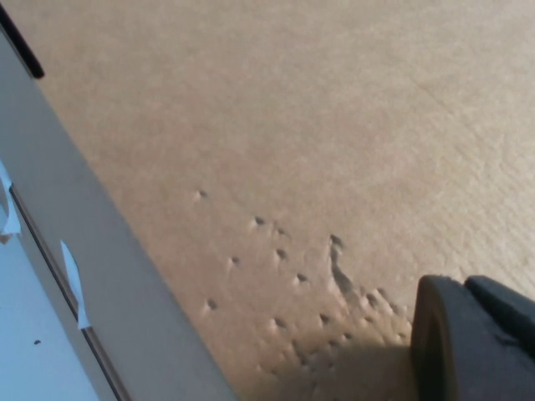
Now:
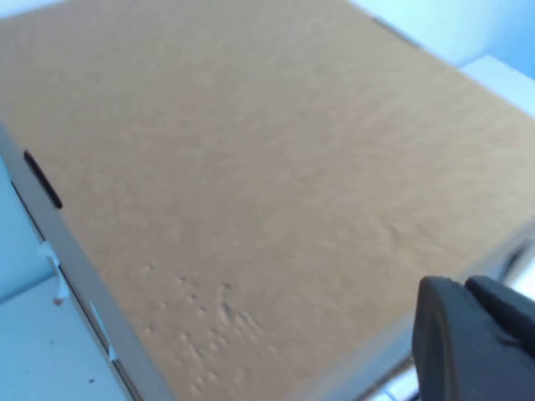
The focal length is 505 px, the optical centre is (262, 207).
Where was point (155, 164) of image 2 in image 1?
[202, 33]
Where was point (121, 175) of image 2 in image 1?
[146, 39]
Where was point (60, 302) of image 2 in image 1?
[5, 239]
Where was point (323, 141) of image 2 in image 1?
[450, 39]
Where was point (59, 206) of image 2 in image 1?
[39, 75]
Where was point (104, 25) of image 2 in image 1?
out of view
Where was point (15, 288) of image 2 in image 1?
out of view
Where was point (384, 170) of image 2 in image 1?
out of view
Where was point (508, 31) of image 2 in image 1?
out of view
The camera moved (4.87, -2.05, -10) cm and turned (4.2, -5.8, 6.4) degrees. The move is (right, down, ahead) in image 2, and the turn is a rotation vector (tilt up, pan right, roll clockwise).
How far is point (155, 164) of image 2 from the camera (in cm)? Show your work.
Match in image 1: (202, 33)
Lens distortion: small
Without the rotation = (202, 33) rotated by (-4.2, 5.8, -6.4) degrees = (238, 79)
Parallax in y = 79 - 164 = -85 px
Pixels from centre = 79 - 207 = -128 px
Depth = (focal length · move down - pixels from centre · move ahead) / parallax = (505 · (-2.05) - (-128) · (-10)) / (-85) = (-1035.25 - 1280) / (-85) = -2315.25 / (-85) = 27.2 cm
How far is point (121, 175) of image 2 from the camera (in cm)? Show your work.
Match in image 1: (146, 39)
Lens distortion: small
Without the rotation = (146, 39) rotated by (-4.2, 5.8, -6.4) degrees = (185, 92)
Parallax in y = 92 - 175 = -83 px
Pixels from centre = 92 - 207 = -115 px
Depth = (focal length · move down - pixels from centre · move ahead) / parallax = (505 · (-2.05) - (-115) · (-10)) / (-83) = (-1035.25 - 1150) / (-83) = -2185.25 / (-83) = 26.3 cm
